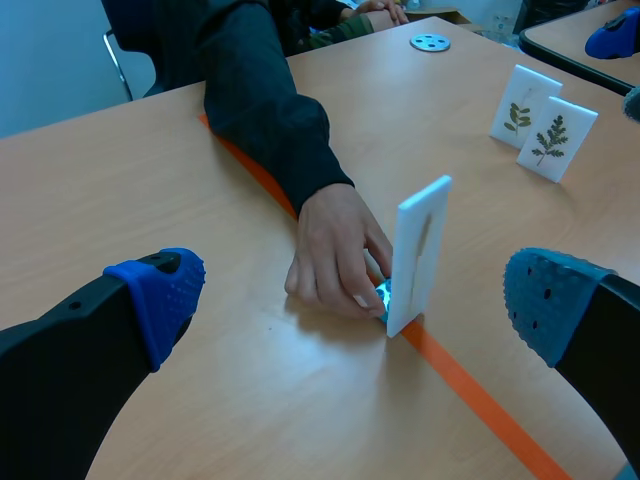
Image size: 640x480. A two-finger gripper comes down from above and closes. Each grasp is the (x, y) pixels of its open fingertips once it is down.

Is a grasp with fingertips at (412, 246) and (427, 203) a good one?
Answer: No

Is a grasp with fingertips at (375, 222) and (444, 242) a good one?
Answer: Yes

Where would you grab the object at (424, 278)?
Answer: [[377, 264], [461, 197]]

